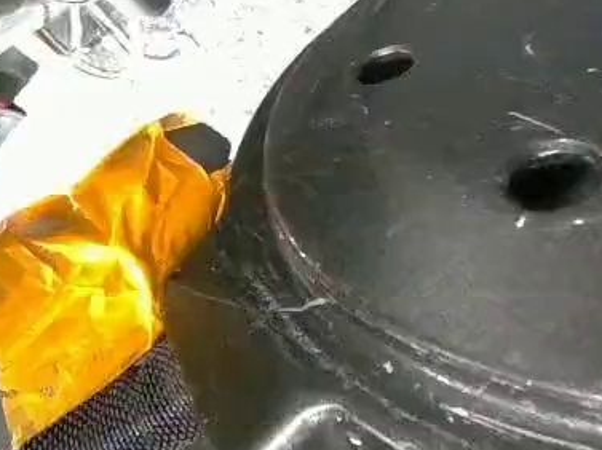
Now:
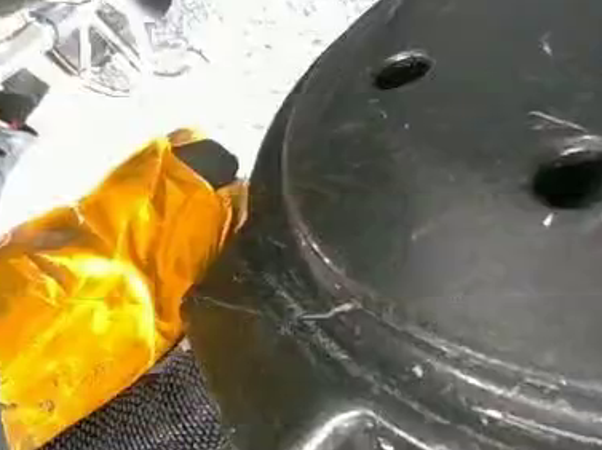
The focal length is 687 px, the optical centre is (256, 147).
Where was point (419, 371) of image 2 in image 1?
[389, 367]
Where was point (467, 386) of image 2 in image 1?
[435, 384]
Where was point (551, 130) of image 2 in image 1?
[528, 131]
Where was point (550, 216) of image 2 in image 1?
[522, 217]
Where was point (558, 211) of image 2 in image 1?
[530, 213]
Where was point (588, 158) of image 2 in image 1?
[563, 161]
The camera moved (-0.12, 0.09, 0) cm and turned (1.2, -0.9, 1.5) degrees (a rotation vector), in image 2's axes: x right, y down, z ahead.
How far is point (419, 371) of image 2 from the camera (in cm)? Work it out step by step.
Same point in image 1: (389, 367)
Lens distortion: small
Corrected for the turn = (389, 367) rotated by (-1.2, 0.9, -1.5) degrees = (407, 380)
Shift in x = 407 - 419 = -12 px
Pixels from centre = 407 - 256 = 151 px
Depth = (focal length * move right - pixels from centre * move ahead) / shift = (687 * (-0.12) - 151 * 0) / (-12) = (-82.44 - 0) / (-12) = -82.44 / (-12) = 6.9 cm
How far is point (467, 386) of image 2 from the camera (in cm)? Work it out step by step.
Same point in image 1: (435, 384)
Lens distortion: small
Corrected for the turn = (435, 384) rotated by (-1.2, 0.9, -1.5) degrees = (454, 396)
Shift in x = 454 - 467 = -13 px
Pixels from centre = 454 - 256 = 198 px
Depth = (focal length * move right - pixels from centre * move ahead) / shift = (687 * (-0.12) - 198 * 0) / (-13) = (-82.44 - 0) / (-13) = -82.44 / (-13) = 6.3 cm
